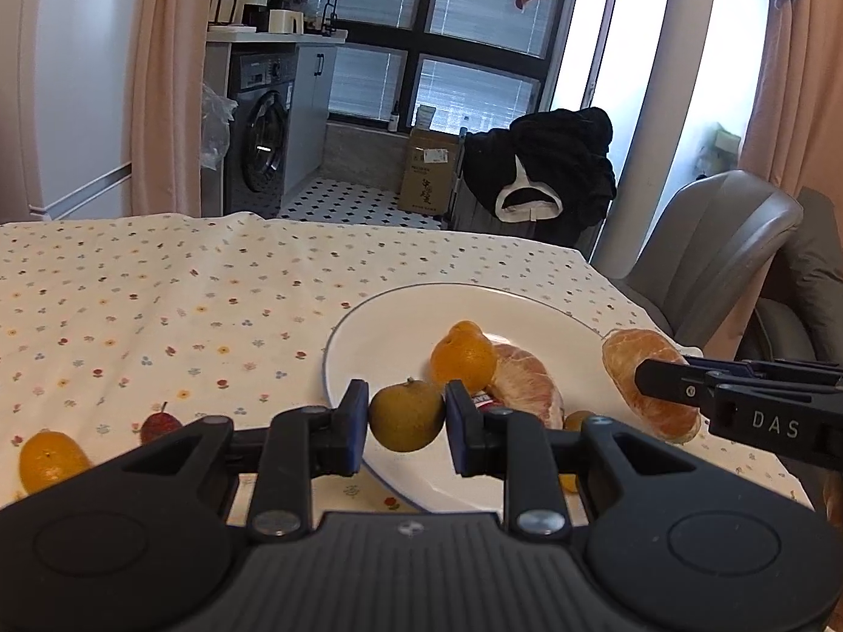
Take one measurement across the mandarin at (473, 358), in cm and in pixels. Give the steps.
True span ~ 4.0 cm
Edge pixels: (433, 348), (497, 364)
Span in the image = sqrt((497 - 433)**2 + (364 - 348)**2) = 66 px
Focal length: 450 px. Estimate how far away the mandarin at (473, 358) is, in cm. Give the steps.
Depth = focal length * true span / span in the image = 450 * 4.0 / 66 = 27.3 cm
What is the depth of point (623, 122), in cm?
127.5
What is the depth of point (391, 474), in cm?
18.9
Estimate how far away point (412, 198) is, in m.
2.500
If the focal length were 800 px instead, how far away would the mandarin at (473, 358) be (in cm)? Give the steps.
Depth = focal length * true span / span in the image = 800 * 4.0 / 66 = 48.5 cm
